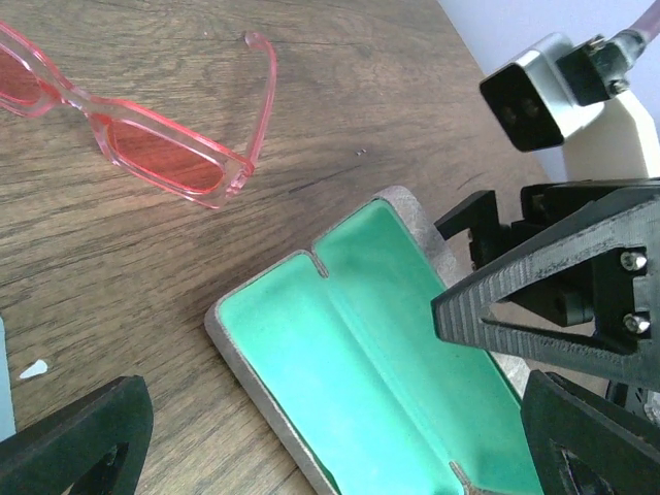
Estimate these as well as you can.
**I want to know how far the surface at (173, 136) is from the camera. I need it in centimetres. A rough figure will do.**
About 16 centimetres

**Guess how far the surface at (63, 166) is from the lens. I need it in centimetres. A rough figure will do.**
About 17 centimetres

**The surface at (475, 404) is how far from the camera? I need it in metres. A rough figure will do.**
About 0.18 metres

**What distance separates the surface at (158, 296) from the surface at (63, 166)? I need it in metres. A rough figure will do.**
About 0.07 metres

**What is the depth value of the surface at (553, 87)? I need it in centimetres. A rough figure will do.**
About 16 centimetres

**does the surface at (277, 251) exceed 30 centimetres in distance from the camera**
No

